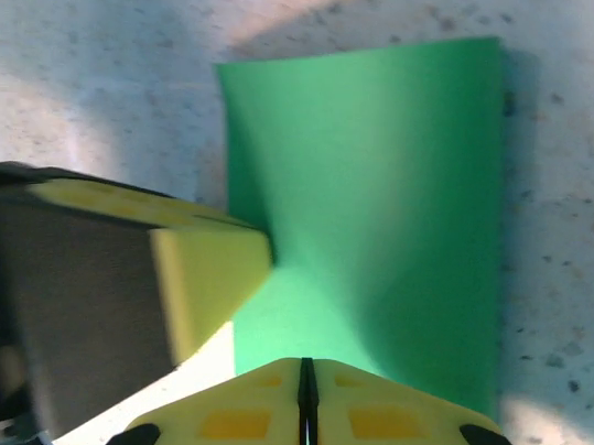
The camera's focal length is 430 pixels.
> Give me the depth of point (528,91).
0.080 m.
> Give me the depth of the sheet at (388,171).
0.098 m.
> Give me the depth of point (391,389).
0.073 m.
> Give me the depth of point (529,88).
0.080 m.
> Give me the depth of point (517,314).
0.089 m.
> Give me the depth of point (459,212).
0.090 m.
